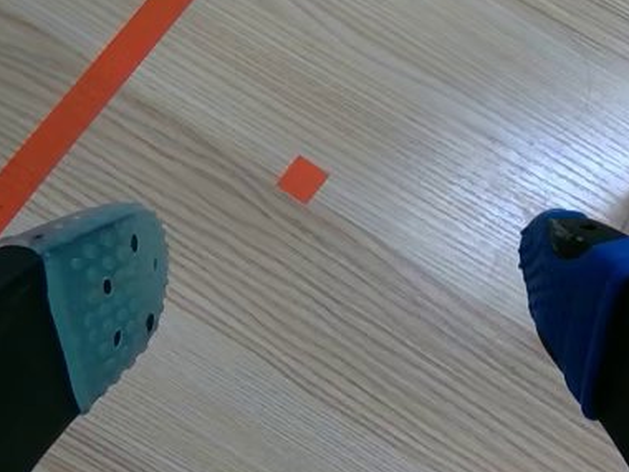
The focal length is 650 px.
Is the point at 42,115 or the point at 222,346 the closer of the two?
the point at 222,346

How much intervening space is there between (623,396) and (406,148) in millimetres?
256

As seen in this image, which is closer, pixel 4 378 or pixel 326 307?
pixel 4 378

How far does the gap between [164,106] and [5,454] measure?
0.28m

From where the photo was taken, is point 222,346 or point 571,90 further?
point 571,90

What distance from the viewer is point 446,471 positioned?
0.31 m

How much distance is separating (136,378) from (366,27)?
8.62 inches

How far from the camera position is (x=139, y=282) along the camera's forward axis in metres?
0.12

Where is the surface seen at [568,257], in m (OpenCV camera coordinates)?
(0.044, 0.004, 0.109)

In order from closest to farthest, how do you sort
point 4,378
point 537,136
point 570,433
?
point 4,378, point 570,433, point 537,136

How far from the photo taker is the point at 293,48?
358mm

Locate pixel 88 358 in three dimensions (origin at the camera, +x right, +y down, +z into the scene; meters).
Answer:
(-0.036, 0.020, 0.112)

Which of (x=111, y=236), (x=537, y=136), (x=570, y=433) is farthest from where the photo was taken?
(x=537, y=136)

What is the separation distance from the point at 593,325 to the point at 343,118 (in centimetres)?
26.1

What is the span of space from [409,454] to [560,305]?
218 mm

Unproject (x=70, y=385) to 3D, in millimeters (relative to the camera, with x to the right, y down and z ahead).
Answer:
(-38, 24, 109)

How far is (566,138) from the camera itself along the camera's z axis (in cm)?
34.2

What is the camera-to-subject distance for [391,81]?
1.155 ft

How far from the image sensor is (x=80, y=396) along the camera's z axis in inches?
4.37

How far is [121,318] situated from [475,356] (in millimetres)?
233

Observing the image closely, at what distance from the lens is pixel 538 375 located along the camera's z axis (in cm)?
31.5

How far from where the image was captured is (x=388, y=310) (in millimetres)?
324

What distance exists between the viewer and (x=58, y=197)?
1.119 ft
